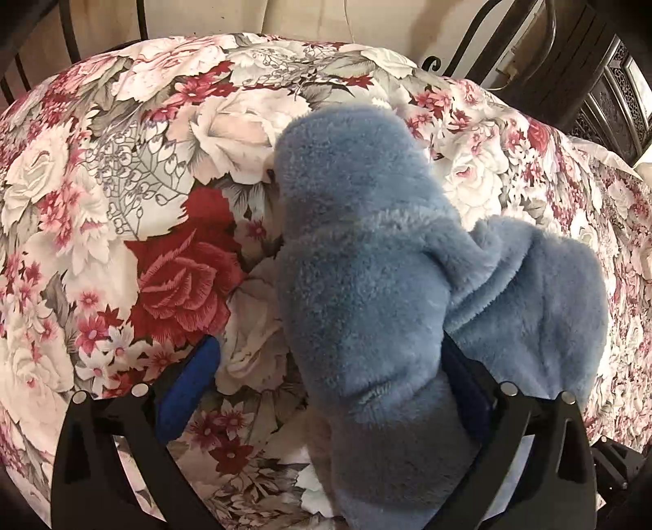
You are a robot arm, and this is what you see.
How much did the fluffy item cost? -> Can't tell from the photo.
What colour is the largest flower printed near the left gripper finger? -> It is red.
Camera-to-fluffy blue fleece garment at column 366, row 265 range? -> Approximately 7.3 centimetres.
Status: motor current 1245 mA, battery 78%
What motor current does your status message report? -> 1245 mA
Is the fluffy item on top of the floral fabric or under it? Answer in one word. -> On
